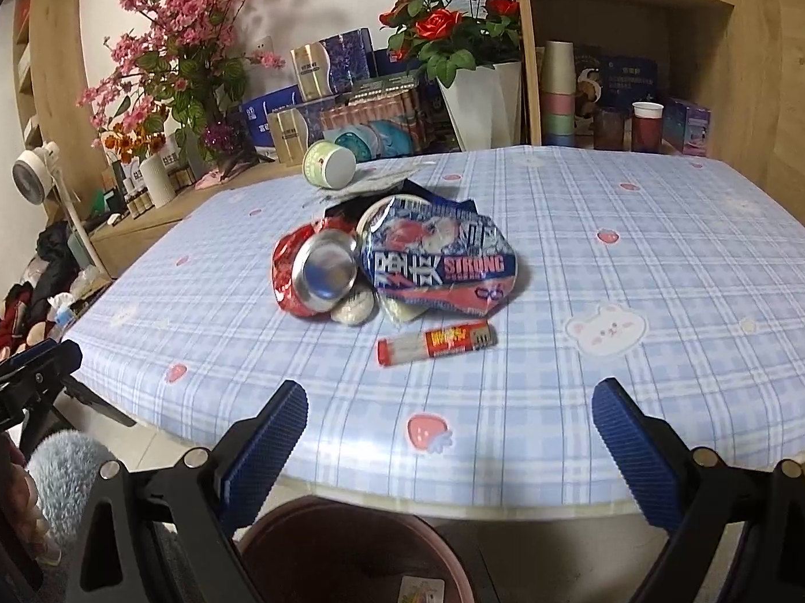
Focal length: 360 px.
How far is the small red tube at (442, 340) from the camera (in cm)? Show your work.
Real size: about 9.0 cm
Opposite edges: (375, 354), (495, 330)
Size in the image = sqrt((495 - 375)^2 + (354 - 330)^2) = 122 px
Distance from the camera = focal length * real size / size in the image = 360 * 9.0 / 122 = 26.6 cm
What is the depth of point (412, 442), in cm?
20.2
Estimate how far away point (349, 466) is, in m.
0.20
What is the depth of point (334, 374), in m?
0.25
